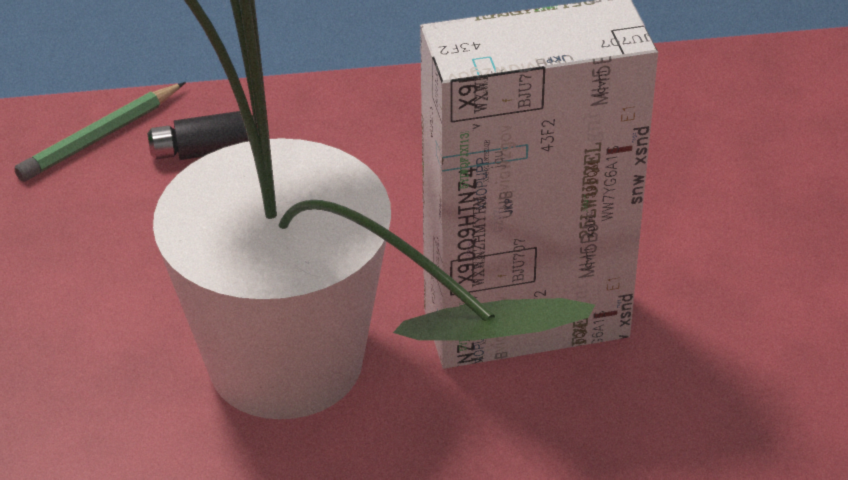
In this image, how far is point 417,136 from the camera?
924 mm

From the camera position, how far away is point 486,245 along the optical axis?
29.88 inches

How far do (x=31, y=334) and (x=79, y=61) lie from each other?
136.8cm

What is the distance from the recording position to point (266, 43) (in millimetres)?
2171

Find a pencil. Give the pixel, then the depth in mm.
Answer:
[93,133], 917 mm

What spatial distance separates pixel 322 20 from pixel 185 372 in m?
1.435

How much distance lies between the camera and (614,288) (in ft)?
2.605

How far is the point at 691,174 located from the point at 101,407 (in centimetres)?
31.4

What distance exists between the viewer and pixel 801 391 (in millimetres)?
794

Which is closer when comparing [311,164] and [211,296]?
[211,296]

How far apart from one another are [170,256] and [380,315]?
132mm

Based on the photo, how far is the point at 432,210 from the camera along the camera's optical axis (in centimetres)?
76.4

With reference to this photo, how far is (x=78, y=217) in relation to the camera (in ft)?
2.892

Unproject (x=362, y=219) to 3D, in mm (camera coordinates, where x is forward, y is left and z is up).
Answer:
(676, 23, 8)

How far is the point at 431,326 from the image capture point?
642 mm

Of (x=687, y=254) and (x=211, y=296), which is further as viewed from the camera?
(x=687, y=254)

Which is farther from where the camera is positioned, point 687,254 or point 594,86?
point 687,254

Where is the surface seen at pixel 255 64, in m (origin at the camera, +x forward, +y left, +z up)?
(0.690, 0.064, 0.067)
